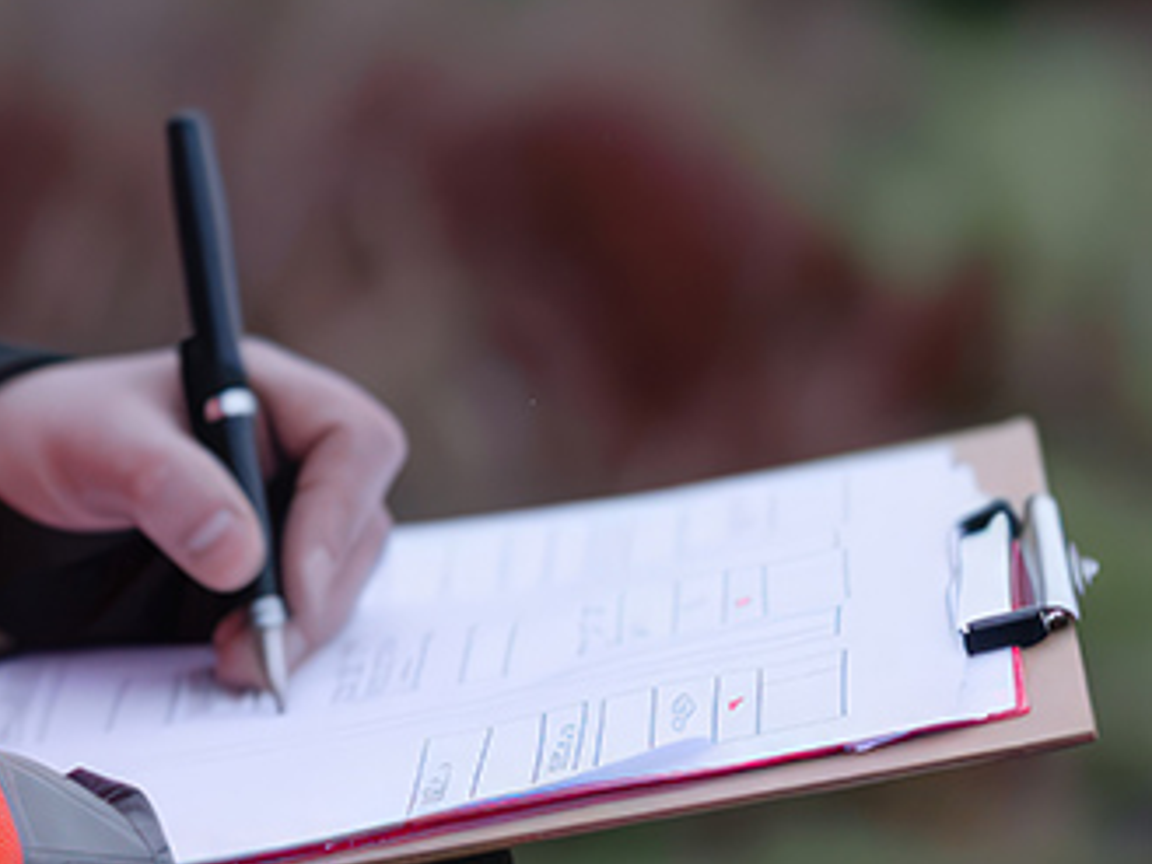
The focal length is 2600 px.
Okay, the clipboard clip at pixel (1017, 575) versus the black pen: which one's closer to the camera? Tell me briefly.
Answer:
The clipboard clip, by the look of it.
How long is the black pen, measured along its longest visible side? Answer in a sentence.
Answer:
It measures roughly 15.9 cm.
How far apart are the black pen at pixel (225, 365) and the form on clipboard at pixel (604, 673) in real space, point to point? Tell me briefly.
Answer:
Around 14.9 cm, point to point.
